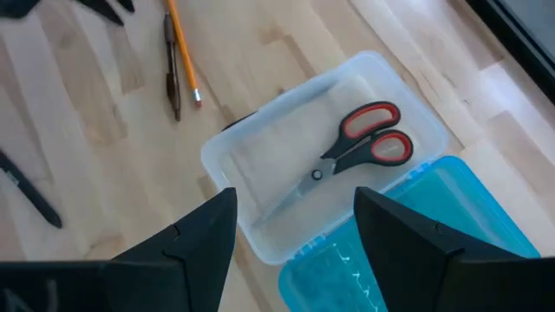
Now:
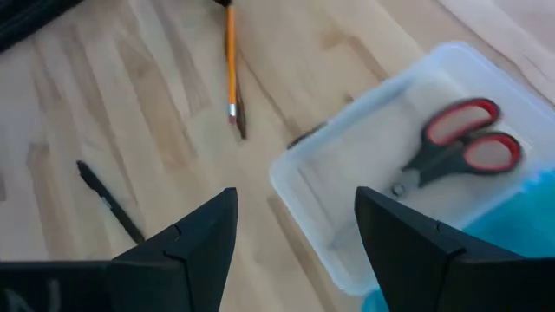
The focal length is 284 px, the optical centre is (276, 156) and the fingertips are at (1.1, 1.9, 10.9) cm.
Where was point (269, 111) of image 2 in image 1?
[205, 96]
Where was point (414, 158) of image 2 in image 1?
[331, 148]
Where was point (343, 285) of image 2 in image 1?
[264, 257]
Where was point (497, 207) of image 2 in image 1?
[391, 190]
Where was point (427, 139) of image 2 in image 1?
[343, 132]
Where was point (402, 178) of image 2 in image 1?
[321, 165]
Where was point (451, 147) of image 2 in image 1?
[362, 141]
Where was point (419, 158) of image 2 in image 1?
[335, 148]
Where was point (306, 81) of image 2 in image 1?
[243, 72]
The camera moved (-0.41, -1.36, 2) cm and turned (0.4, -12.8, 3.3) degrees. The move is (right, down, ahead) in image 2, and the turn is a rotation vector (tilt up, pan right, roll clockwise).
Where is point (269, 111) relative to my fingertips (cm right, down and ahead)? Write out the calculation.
Match in image 1: (205, 96)
Lens distortion: small
Corrected for the turn = (205, 96) rotated by (-0.4, 12.8, -3.3) degrees = (267, 102)
Shift in y = 102 - 111 = -9 px, too small to triangulate
Depth by eye ≈ 30.9 cm
Right of the camera = (x - centre x) * depth / focal length = (269 - 276) * 30.9 / 284 = -0.8 cm
Down from the camera = (y - centre y) * depth / focal length = (111 - 156) * 30.9 / 284 = -4.9 cm
Offset = (right, down, depth) - fingertips = (-0.8, -4.9, 30.9) - (1.1, 1.9, 10.9) = (-1.9, -6.8, 20.0) cm
Between the fingers? no
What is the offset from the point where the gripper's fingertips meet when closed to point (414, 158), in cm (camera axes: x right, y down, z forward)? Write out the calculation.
Match in image 1: (331, 148)
Lens distortion: small
Corrected for the turn = (331, 148) rotated by (-0.4, 12.8, -3.3) degrees = (400, 144)
Shift in x = 400 - 414 = -14 px
Pixels from centre = 400 - 276 = 124 px
Depth = (focal length * move right - pixels from centre * move ahead) / shift = (284 * (-0.41) - 124 * 2) / (-14) = (-116.44 - 248) / (-14) = -364.44 / (-14) = 26.0 cm
Right of the camera ≈ 12.8 cm
Down from the camera ≈ 0.1 cm
Offset = (right, down, depth) - fingertips = (12.8, 0.1, 26.0) - (1.1, 1.9, 10.9) = (11.7, -1.8, 15.1) cm
Between the fingers? no
